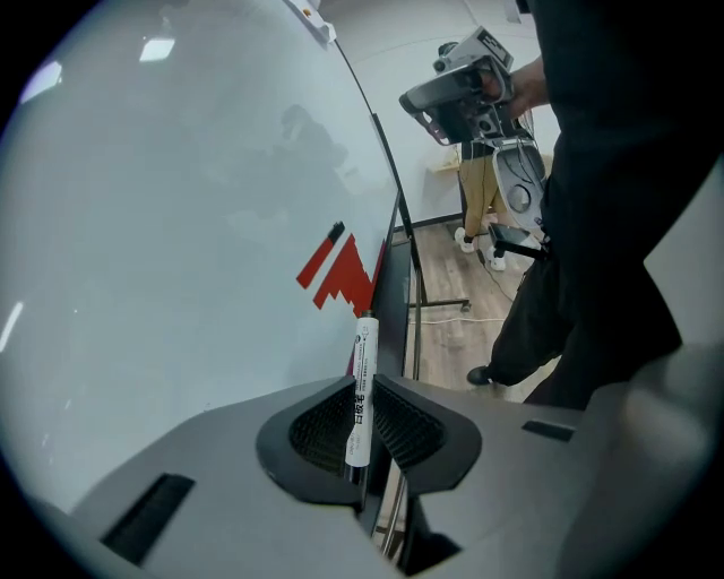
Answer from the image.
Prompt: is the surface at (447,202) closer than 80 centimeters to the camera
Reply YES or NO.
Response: NO

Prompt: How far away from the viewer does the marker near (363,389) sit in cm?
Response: about 10.5 centimeters

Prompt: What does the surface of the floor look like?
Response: The floor has a light brownish-grey wood-plank look.

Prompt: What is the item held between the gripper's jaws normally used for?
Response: It is a marker, normally used for writing or drawing on a whiteboard.

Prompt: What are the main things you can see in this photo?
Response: The photo shows a gripper holding a white marker, a whiteboard with red shapes on it, people standing nearby, a handheld device and a wood-look floor.

